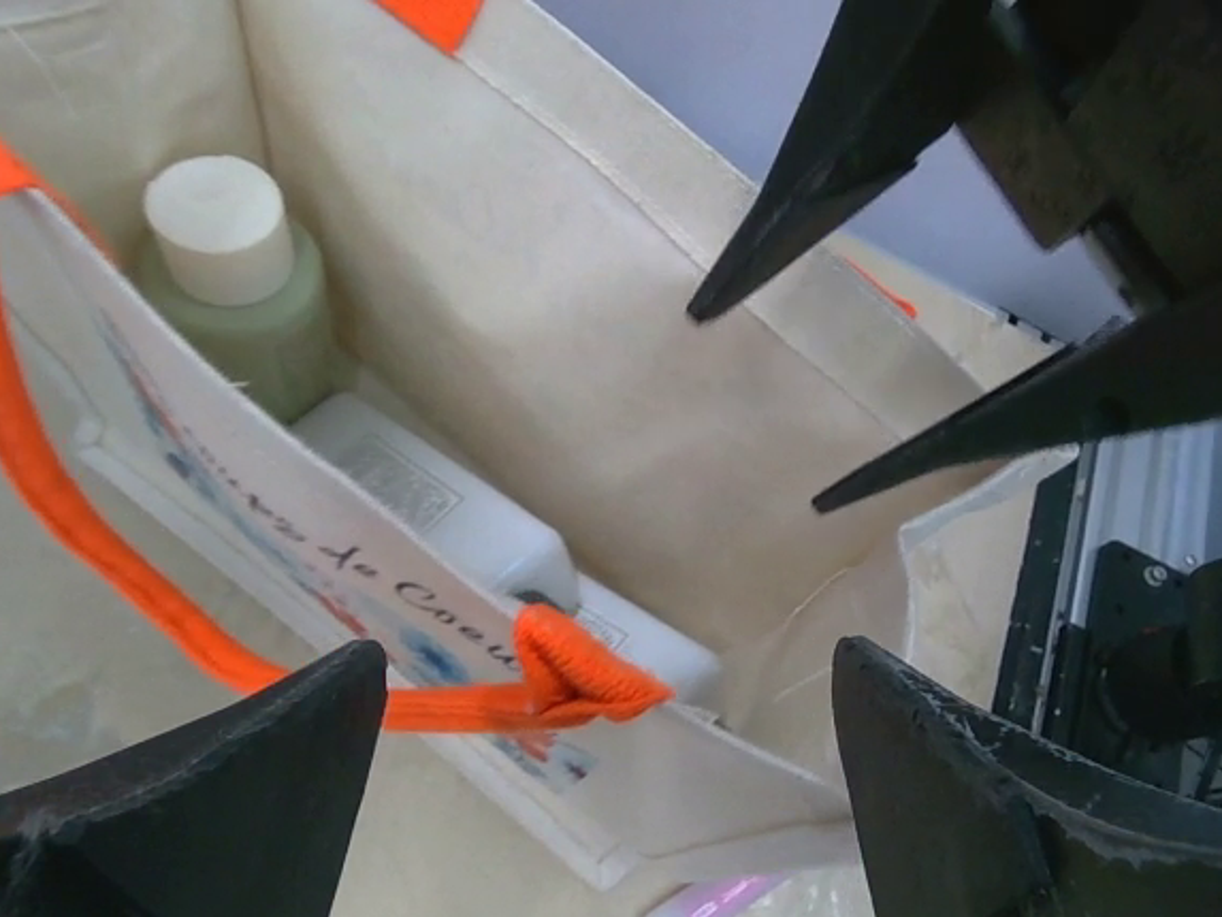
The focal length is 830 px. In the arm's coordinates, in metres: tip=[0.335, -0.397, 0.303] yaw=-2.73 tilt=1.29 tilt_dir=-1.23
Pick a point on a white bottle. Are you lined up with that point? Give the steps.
White bottle: pixel (478, 532)
Spot straight below the gripper: (578, 698)
Gap right in the picture ≈ -0.022 m
Gap up in the picture ≈ 0.098 m
Picture right, in the arm's axes = (cos(yaw), sin(yaw)) = (cos(-2.73), sin(-2.73)) = (-0.916, -0.400)
Picture up, in the arm's axes = (-sin(yaw), cos(yaw)) = (0.400, -0.916)
Move = gap right × picture right + gap up × picture up = -0.022 × (-0.916, -0.400) + 0.098 × (0.400, -0.916) = (0.059, -0.081) m
Goal = tip + move = (0.335, -0.397) + (0.059, -0.081) = (0.394, -0.478) m
Distance to move = √(0.059² + (-0.081)²) = 0.100 m
Lined up (within 0.02 m)? 0.100 ≥ 0.02, so no
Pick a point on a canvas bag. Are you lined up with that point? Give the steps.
Canvas bag: pixel (521, 224)
Spot straight below the gripper: (578, 698)
Gap right in the picture ≈ -0.018 m
Gap up in the picture ≈ 0.183 m
Picture right, in the arm's axes = (cos(yaw), sin(yaw)) = (cos(-2.73), sin(-2.73)) = (-0.916, -0.400)
Picture up, in the arm's axes = (-sin(yaw), cos(yaw)) = (0.400, -0.916)
Move = gap right × picture right + gap up × picture up = -0.018 × (-0.916, -0.400) + 0.183 × (0.400, -0.916) = (0.090, -0.160) m
Goal = tip + move = (0.335, -0.397) + (0.090, -0.160) = (0.425, -0.557) m
Distance to move = √(0.090² + (-0.160)²) = 0.184 m
Lined up (within 0.02 m)? 0.184 ≥ 0.02, so no
